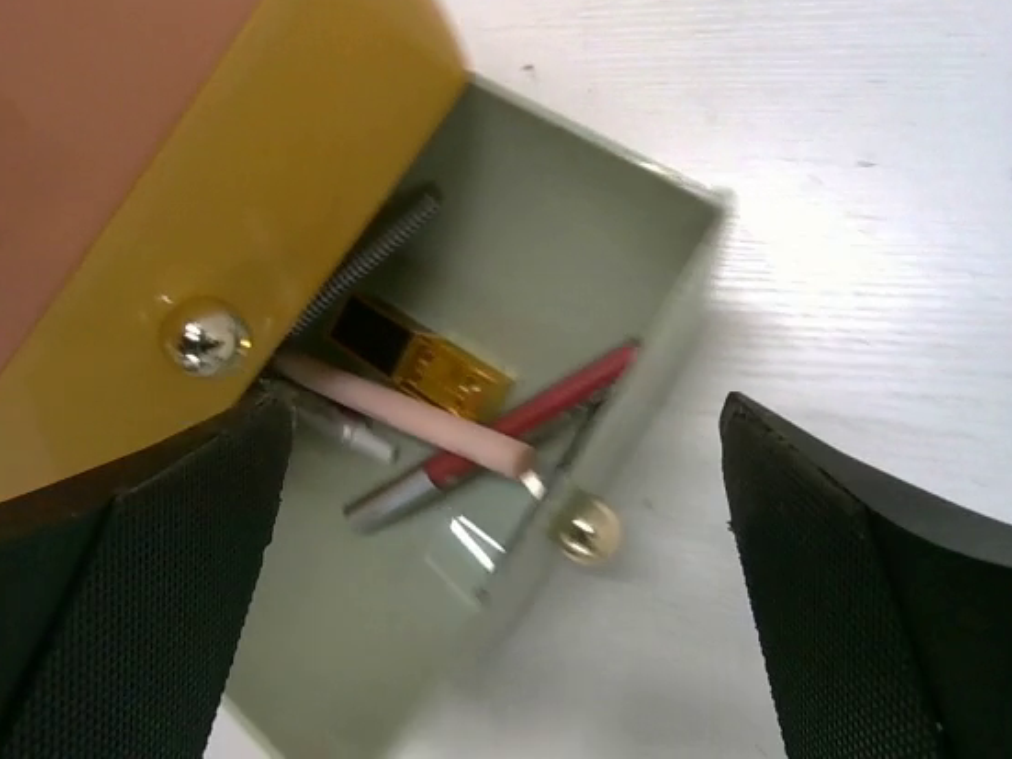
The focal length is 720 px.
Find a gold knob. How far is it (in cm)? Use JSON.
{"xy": [590, 533], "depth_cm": 23.1}
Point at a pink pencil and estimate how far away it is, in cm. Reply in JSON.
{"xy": [421, 419], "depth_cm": 26.7}
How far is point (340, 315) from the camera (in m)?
0.293
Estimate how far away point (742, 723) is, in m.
0.265
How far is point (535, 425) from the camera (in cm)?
27.2
